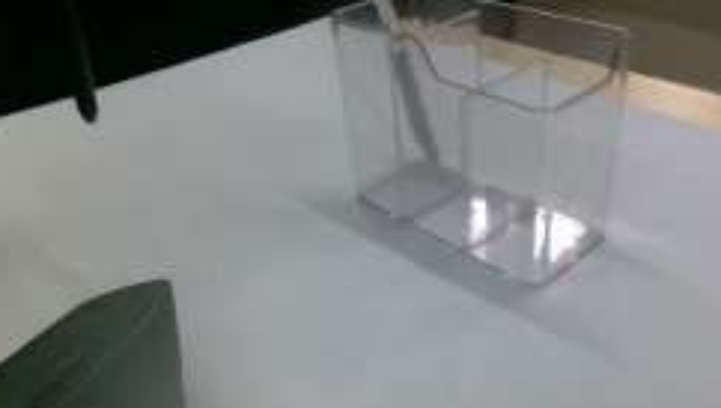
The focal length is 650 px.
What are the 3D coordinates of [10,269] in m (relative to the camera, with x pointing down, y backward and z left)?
(0.034, -0.341, 0.175)

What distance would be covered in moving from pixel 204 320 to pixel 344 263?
69mm

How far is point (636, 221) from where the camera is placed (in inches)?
12.35

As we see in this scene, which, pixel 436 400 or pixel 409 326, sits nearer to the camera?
pixel 436 400

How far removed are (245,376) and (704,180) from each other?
10.21 inches

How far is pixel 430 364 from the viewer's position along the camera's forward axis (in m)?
0.249

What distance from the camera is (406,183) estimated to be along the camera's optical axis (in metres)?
0.317

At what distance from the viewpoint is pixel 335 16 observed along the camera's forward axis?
0.311m

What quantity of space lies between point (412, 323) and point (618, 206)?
0.134 meters

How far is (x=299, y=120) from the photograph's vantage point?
0.462 metres

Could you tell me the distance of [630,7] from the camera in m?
1.485

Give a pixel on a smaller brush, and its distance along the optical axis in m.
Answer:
(397, 46), 0.281 m

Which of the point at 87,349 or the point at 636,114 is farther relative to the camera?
the point at 636,114

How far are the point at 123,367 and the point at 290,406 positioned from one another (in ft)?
0.566

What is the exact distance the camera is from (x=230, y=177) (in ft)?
1.315

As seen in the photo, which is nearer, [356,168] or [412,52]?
[412,52]

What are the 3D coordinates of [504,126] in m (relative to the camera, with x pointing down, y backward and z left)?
(-0.030, -0.251, -0.057)

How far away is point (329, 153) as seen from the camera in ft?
1.355
